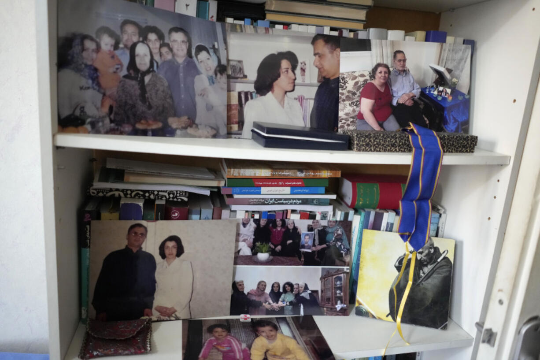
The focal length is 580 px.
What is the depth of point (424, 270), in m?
1.162
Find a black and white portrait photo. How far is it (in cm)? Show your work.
Position in the image: (387, 278)
Endpoints: (360, 263), (449, 295)
Size in the image = √((449 − 360)² + (295 − 263)²) = 95 px
Real size ≈ 18.8 cm
Distance = focal length × real size / size in the image = 580 × 18.8 / 95 = 114.8 cm
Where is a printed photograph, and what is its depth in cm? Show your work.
Position in the image: (160, 269)
Endpoints: (89, 276), (231, 262)
Size in the image = √((231 − 89)² + (276 − 262)²) = 143 px
Real size ≈ 26.2 cm
Distance = focal length × real size / size in the image = 580 × 26.2 / 143 = 106.3 cm
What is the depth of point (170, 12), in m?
1.008
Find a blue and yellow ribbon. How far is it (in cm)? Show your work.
Position in the image: (417, 205)
Endpoints: (384, 353), (428, 129)
Size in the image = √((428 − 384)² + (353 − 129)²) = 228 px
Real size ≈ 40.6 cm
Distance = focal length × real size / size in the image = 580 × 40.6 / 228 = 103.3 cm
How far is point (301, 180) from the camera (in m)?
1.115
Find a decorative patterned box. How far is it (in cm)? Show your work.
Position in the image: (404, 142)
Endpoints: (342, 131), (475, 142)
Size in the image = √((475 − 342)² + (142 − 131)²) = 133 px
Real size ≈ 23.6 cm
Distance = focal length × real size / size in the image = 580 × 23.6 / 133 = 102.9 cm
